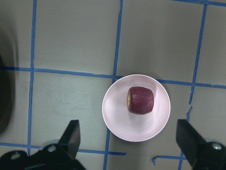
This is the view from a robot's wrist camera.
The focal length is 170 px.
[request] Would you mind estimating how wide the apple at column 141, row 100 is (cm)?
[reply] about 6.9 cm
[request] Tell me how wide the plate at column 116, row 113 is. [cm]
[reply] about 19.2 cm
